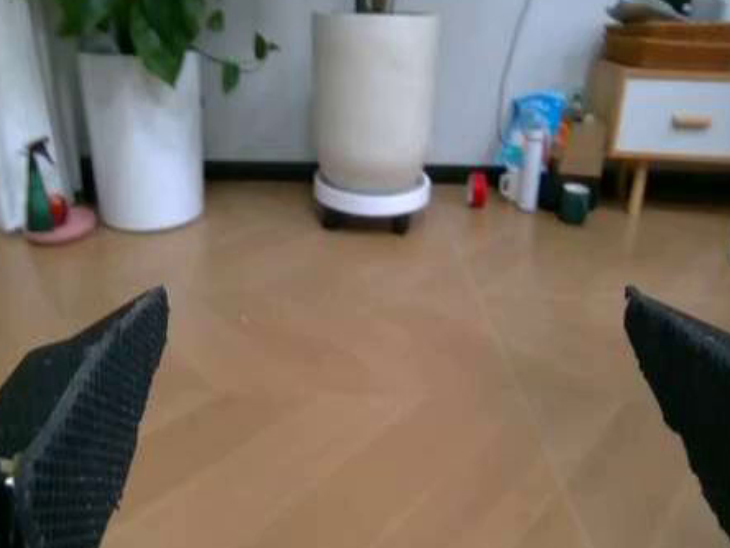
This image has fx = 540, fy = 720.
measured depth of the white planters at 374,102:
1.61m.
the surface at 115,293 camera distance:
1.37m.
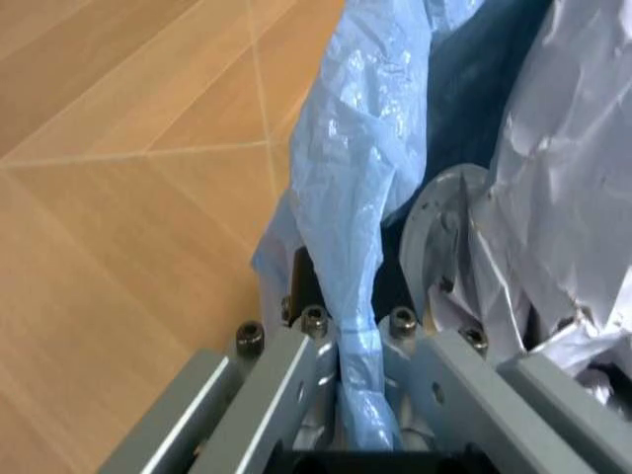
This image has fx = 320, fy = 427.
measured depth of the surface at 94,354:
0.42m.
the surface at 183,142 camera distance:
0.56m.
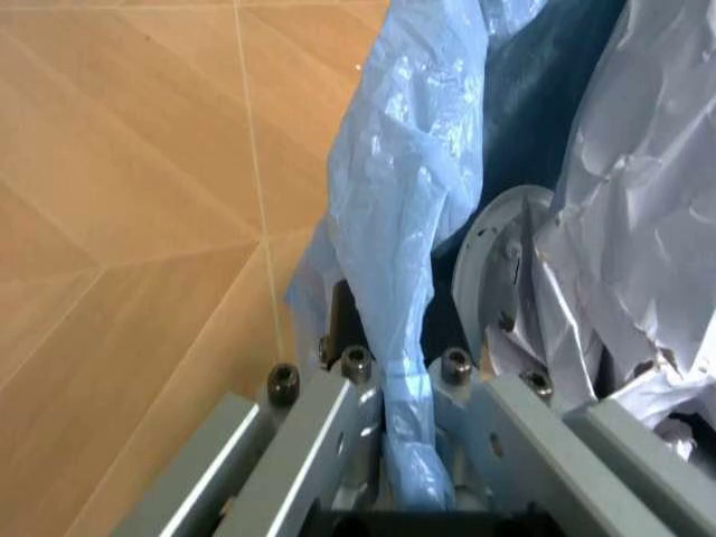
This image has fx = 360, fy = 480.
measured depth of the surface at 65,341:
0.44m.
the surface at 363,44 camera distance:
0.72m.
